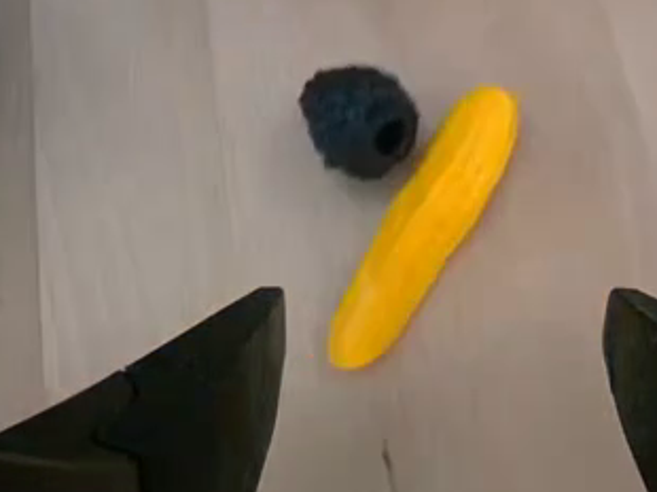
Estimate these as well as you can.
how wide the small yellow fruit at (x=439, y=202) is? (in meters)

0.015 meters or so.

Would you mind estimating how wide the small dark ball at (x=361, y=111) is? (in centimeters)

Just about 2.2 centimeters.

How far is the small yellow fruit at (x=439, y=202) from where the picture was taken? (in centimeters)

About 13.5 centimeters.

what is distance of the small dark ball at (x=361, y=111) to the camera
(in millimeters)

Approximately 136 millimeters.

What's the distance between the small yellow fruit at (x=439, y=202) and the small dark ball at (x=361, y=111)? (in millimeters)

Just about 24 millimeters.

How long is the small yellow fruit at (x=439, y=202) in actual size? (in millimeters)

Around 65 millimeters long.

